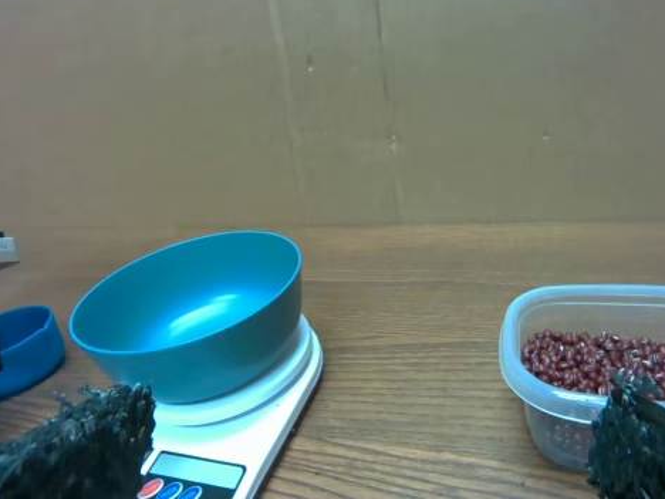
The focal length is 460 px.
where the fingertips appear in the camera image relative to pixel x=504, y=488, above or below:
above
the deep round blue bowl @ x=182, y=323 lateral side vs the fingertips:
left
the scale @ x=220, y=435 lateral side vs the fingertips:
left
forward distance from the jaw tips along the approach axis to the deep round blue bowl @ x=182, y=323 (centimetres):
26.2
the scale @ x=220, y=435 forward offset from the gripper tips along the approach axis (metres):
0.154
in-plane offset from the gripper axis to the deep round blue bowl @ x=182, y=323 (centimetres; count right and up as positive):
[-17.4, -16.1]
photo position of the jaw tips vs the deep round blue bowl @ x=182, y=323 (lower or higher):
lower
